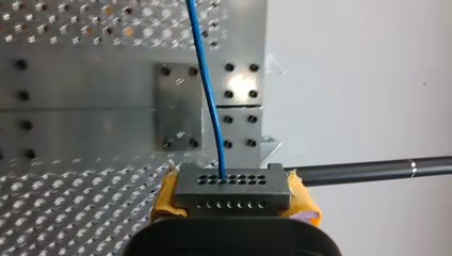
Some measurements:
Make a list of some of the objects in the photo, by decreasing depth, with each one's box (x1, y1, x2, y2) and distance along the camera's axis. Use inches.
- black pole: [286, 157, 452, 187], 18.3 in
- perforated metal panel: [0, 0, 267, 256], 13.8 in

